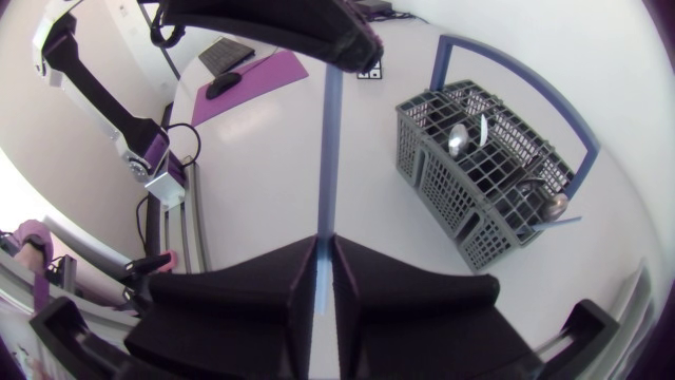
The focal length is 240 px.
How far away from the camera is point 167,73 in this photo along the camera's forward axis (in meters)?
2.059

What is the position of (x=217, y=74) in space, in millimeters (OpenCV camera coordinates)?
(-385, -362, 722)

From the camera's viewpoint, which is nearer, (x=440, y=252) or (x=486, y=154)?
(x=486, y=154)

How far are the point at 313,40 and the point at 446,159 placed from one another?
205mm

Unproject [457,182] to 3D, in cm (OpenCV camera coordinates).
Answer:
(13.5, 0.4, 22.6)

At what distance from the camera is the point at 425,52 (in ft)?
1.922

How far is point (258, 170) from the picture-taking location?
0.424 m

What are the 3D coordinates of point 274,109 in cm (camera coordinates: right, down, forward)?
(-12.2, -15.8, 53.0)

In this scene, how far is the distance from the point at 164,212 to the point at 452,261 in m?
0.467

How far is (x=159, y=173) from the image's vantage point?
334 millimetres

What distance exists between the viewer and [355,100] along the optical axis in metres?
0.492

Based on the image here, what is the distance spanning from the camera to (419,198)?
1.091 ft

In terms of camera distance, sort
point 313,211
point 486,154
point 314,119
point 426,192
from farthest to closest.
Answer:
point 314,119
point 313,211
point 426,192
point 486,154

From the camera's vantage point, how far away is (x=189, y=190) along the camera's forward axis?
37.6cm

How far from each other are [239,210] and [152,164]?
0.554 feet

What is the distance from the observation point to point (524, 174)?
0.190 meters

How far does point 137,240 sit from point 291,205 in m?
1.613

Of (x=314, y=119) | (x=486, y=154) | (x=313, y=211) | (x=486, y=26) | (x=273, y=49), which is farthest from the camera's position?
(x=273, y=49)

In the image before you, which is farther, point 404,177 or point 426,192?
point 404,177

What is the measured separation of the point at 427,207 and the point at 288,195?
8.40 inches

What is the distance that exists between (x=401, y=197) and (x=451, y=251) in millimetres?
109

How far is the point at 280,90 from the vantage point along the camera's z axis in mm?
577

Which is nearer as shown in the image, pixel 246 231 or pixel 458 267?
pixel 458 267
